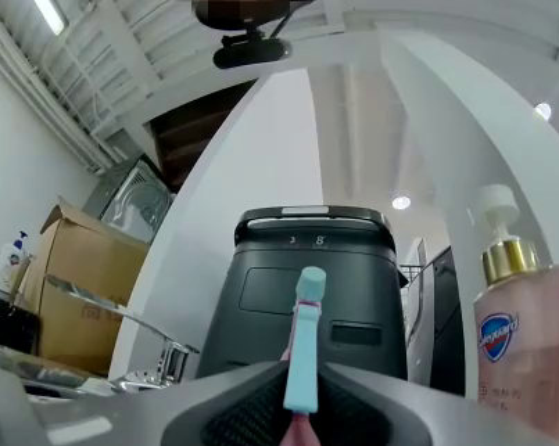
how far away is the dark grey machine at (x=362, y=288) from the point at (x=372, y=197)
6.01 metres.
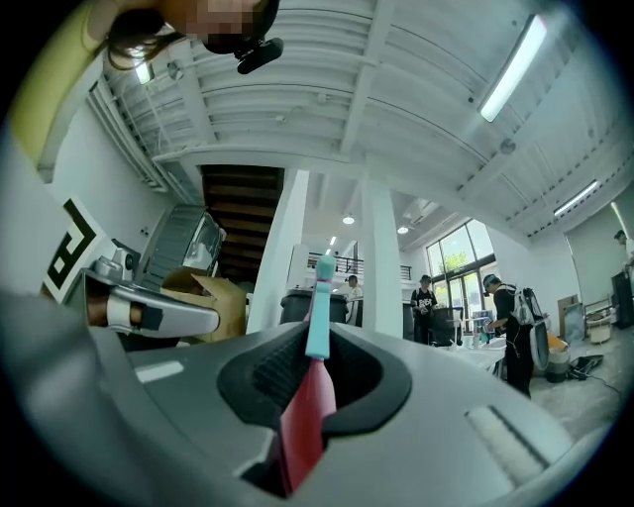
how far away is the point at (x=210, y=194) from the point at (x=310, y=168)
1.59 metres.
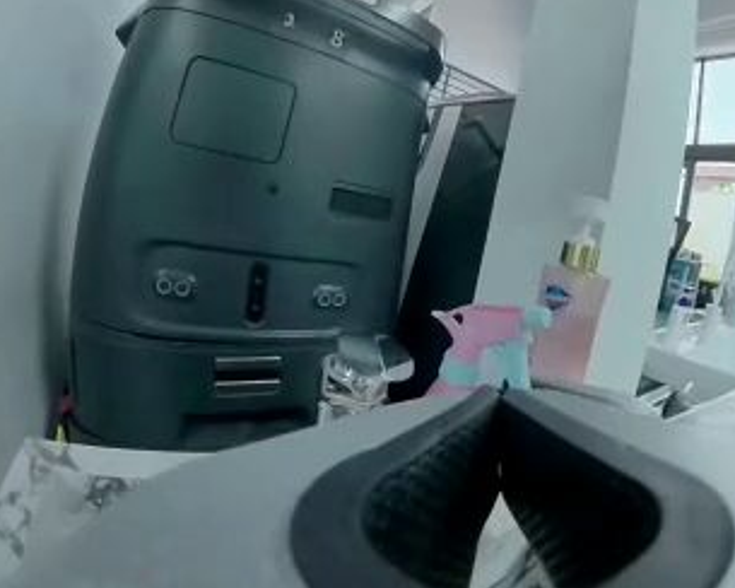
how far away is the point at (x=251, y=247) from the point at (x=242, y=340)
0.14 metres.
